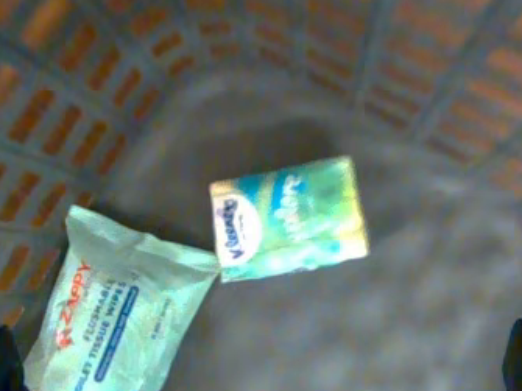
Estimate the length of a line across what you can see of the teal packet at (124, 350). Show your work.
True size ≈ 6.7 cm
Opposite edges: (45, 322), (168, 366)
Size in the image = √((168 - 45)² + (366 - 322)²) = 131 px
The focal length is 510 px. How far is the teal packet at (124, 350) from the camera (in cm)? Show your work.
Depth = focal length · true size / size in the image = 510 · 6.7 / 131 = 26.1 cm
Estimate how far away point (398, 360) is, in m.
0.260
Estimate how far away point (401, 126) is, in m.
0.256
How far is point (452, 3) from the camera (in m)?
0.151
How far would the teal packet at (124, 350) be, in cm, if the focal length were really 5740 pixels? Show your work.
Depth = focal length · true size / size in the image = 5740 · 6.7 / 131 = 293.6 cm
